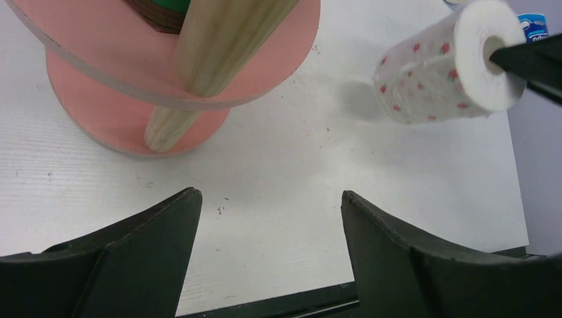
Q1. If the wooden post near <228, 26> were exchanged with the roll near <439, 83>, would the wooden post near <228, 26> have to travel leftward in the camera's view?
A1. no

Q2. Once the picture is given a quarter turn to the left, is the wooden post near <228, 26> positioned higher or lower than the roll near <439, 83>?
A2. lower

